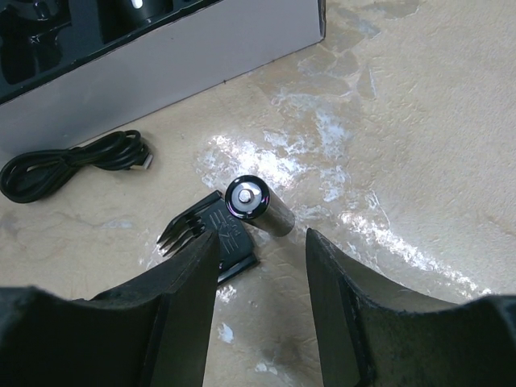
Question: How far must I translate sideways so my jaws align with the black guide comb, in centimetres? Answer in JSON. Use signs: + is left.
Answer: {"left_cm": 3.0}

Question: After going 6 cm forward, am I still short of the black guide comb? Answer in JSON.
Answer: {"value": false}

